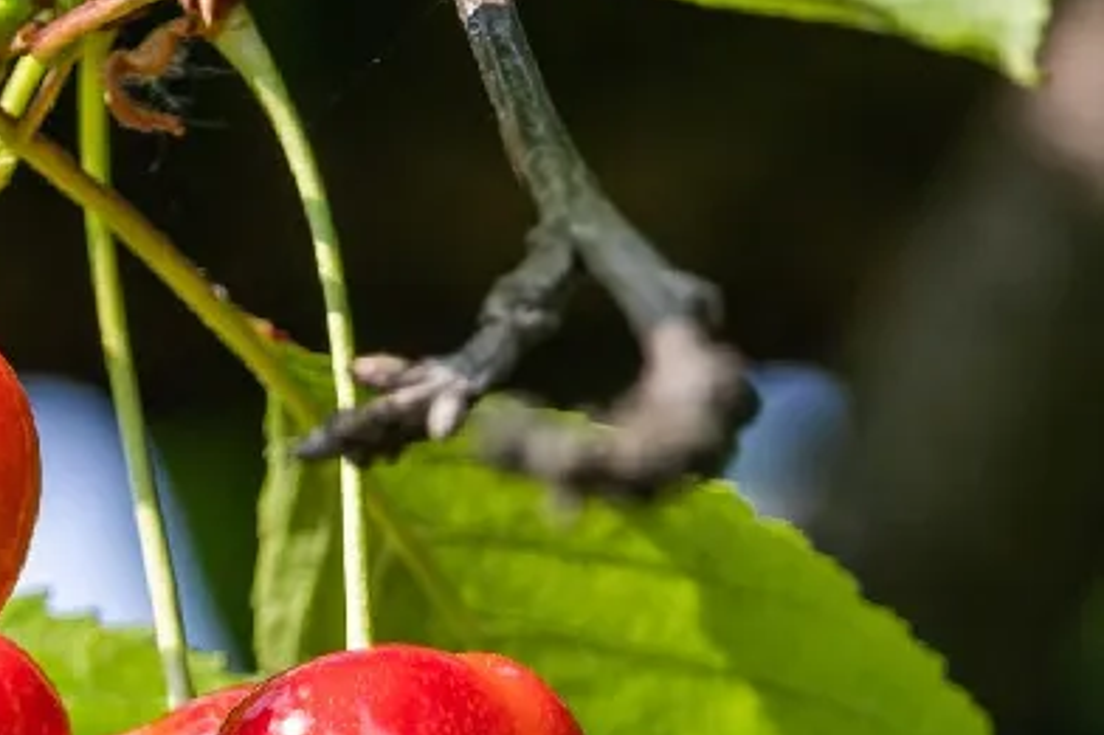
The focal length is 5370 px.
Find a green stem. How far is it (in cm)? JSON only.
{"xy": [128, 387], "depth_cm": 34.3}
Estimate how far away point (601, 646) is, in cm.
36.2
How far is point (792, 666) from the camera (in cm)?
36.1
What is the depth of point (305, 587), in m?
0.367
